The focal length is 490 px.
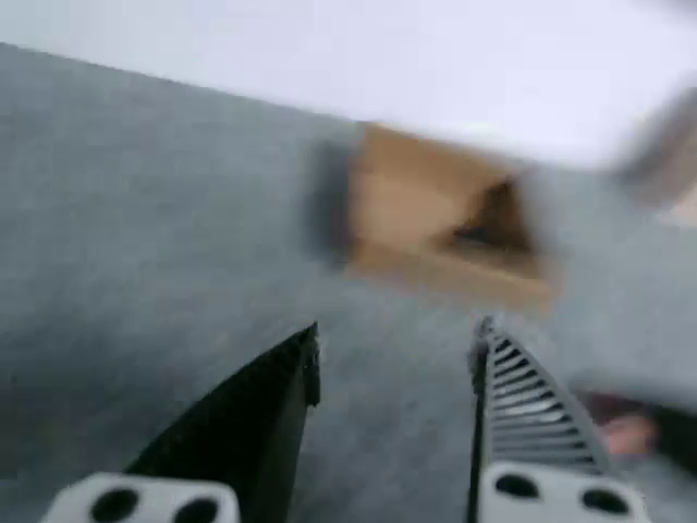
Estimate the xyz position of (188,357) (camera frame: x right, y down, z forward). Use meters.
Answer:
(-0.088, 0.054, 0.274)

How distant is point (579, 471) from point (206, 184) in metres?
0.334

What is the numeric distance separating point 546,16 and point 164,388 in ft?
1.527

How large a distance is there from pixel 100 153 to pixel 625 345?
41.5cm

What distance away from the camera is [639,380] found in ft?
1.160

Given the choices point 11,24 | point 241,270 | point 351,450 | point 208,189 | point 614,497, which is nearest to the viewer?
point 614,497

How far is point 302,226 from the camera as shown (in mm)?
365

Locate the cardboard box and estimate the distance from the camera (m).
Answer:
(419,223), 0.402 m

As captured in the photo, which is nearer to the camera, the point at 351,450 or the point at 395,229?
the point at 351,450

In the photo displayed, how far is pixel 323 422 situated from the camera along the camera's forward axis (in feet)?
0.886

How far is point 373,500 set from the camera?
0.250 m

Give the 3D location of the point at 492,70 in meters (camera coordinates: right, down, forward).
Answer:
(0.149, -0.196, 0.510)

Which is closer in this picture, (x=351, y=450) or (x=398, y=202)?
(x=351, y=450)

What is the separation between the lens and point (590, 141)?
1.956 ft

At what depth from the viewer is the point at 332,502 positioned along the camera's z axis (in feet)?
0.803

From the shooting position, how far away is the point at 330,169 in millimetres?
420

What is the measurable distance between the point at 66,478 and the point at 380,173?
1.028 feet

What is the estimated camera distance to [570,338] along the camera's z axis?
36.4cm
